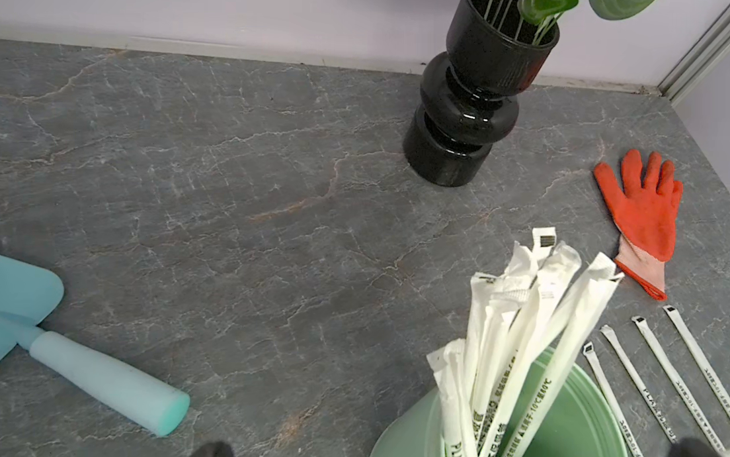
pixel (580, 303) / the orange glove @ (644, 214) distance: 43.5 centimetres
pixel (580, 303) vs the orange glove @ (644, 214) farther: the orange glove @ (644, 214)
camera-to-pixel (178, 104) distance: 46.0 centimetres
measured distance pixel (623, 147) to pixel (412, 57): 33.0 centimetres
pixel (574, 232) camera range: 49.2 centimetres
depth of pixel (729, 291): 50.1 centimetres
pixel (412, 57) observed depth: 58.8 centimetres
